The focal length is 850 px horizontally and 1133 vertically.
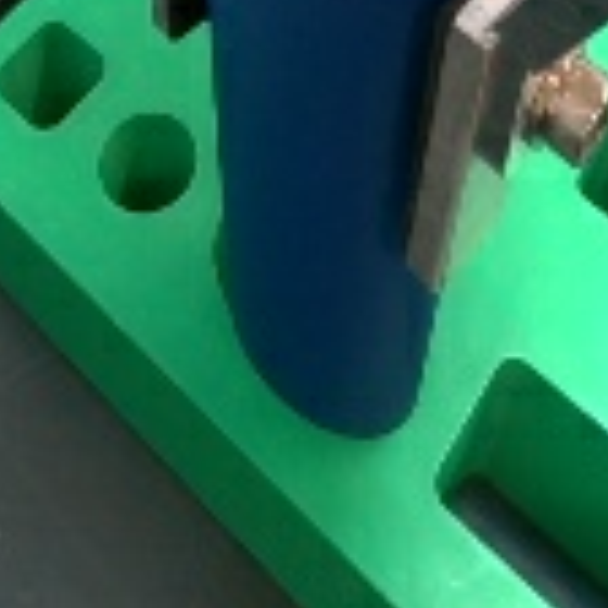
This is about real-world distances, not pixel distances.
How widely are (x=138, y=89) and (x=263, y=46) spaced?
0.12m

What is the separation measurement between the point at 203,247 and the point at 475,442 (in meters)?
0.08

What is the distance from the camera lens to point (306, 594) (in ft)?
0.72

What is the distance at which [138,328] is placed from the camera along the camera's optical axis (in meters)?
0.21

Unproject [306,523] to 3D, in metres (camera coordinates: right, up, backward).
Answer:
(0.000, -0.037, -0.192)

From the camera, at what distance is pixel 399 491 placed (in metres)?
0.19

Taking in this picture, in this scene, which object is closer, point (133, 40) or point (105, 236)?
point (105, 236)

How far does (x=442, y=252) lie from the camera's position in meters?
0.14

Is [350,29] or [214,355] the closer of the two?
[350,29]

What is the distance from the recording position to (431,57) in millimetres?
131

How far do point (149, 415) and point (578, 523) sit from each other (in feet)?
0.38

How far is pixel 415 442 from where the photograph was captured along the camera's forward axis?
0.654ft

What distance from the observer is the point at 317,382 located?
0.19m

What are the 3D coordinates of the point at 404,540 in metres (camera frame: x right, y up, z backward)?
(0.022, -0.039, -0.189)

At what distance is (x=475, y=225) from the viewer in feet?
0.48

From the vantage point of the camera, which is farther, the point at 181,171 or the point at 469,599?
the point at 181,171

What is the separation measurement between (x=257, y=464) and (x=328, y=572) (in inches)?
1.02

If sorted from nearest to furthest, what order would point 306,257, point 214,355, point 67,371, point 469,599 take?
1. point 306,257
2. point 469,599
3. point 214,355
4. point 67,371

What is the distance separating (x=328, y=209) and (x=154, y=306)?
0.07 m

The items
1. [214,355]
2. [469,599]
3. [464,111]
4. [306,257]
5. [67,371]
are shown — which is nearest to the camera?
[464,111]

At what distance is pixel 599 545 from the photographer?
0.23m

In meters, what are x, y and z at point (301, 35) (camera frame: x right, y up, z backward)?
(-0.001, 0.031, -0.130)

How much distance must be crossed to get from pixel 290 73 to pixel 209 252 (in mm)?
89
